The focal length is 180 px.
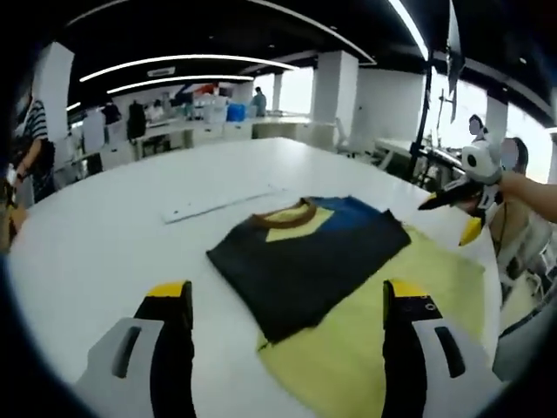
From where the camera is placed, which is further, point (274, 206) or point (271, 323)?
point (274, 206)

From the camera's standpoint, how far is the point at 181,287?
0.09 metres

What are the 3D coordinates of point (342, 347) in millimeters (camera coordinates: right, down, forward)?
(58, 146, 144)

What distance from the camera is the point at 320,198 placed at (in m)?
0.41

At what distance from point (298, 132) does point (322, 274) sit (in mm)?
2918

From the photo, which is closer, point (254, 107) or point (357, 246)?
point (357, 246)

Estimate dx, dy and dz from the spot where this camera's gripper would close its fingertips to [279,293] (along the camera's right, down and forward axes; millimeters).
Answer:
(-5, 46, 64)

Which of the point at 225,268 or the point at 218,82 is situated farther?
the point at 218,82

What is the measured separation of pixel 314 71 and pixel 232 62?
2540 mm

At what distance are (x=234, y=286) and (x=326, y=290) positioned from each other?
108mm

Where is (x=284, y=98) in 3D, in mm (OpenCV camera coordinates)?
(-72, -3302, 5018)

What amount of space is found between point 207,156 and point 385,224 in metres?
0.65

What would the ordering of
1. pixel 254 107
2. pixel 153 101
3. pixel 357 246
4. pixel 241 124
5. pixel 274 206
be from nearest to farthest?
pixel 357 246 → pixel 274 206 → pixel 241 124 → pixel 254 107 → pixel 153 101

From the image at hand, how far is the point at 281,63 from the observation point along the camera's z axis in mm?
4187

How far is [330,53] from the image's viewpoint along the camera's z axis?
3.00 metres

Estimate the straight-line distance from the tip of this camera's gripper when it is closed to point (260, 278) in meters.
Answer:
0.09

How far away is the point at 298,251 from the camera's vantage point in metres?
0.25

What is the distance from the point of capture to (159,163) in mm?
586

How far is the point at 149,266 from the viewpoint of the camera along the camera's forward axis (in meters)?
0.20

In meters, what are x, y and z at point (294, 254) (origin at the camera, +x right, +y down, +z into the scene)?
(0.011, 0.066, 0.247)

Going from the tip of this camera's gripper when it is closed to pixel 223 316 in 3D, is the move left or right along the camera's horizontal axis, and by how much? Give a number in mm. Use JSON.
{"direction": "left", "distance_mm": 66}

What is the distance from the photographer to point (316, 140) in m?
3.11

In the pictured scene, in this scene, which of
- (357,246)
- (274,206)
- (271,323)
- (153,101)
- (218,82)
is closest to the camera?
(271,323)

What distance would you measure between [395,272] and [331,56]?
4.49 meters

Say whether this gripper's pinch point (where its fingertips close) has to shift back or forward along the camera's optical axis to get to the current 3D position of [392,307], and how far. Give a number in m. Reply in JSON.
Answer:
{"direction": "back", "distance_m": 0.050}

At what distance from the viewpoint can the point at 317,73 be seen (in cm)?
348.7

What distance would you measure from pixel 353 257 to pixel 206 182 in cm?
39.0
